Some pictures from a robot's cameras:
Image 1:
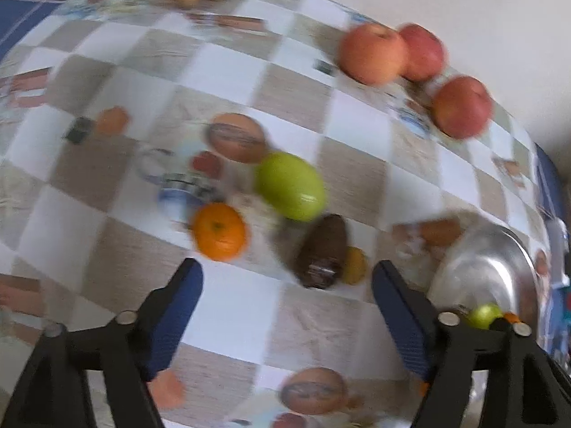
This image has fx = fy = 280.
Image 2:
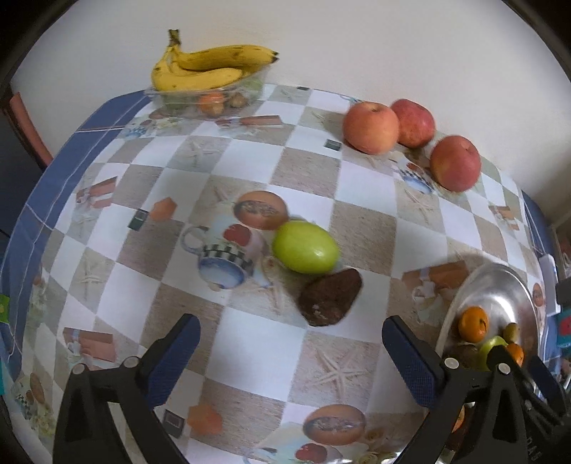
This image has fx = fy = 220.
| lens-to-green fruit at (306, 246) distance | 6.0 inches |
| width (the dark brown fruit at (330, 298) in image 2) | 1.3 inches |
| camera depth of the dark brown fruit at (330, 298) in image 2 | 5.6 inches |
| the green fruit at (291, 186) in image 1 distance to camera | 6.7 inches |
